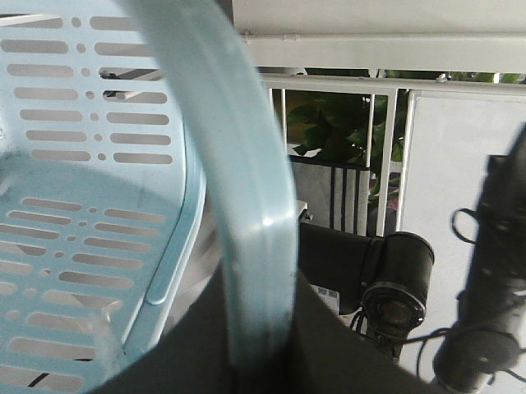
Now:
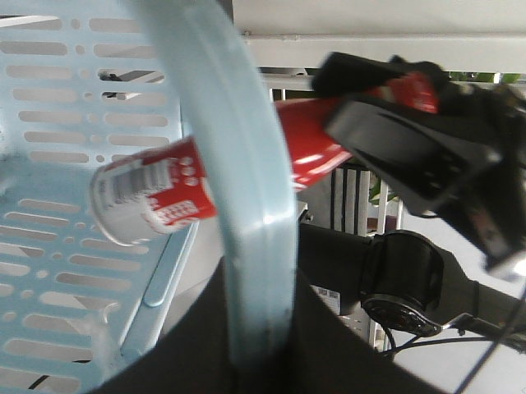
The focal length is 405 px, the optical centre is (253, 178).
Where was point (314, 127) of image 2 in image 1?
moved
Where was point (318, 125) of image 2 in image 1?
moved
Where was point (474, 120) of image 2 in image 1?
moved
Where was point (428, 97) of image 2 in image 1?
moved
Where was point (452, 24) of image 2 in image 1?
[452, 24]
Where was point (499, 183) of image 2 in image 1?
moved
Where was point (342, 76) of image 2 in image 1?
moved
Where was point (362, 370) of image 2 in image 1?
on the gripper
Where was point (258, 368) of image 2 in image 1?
on the gripper
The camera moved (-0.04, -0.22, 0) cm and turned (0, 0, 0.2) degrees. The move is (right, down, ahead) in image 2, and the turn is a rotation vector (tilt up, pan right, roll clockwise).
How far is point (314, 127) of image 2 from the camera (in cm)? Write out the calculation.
Same point in image 1: it moved, so can't triangulate
Depth by eye ≈ 19.7 cm
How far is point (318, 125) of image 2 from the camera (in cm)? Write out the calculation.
Same point in image 1: it moved, so can't triangulate
Depth by eye ≈ 19.7 cm
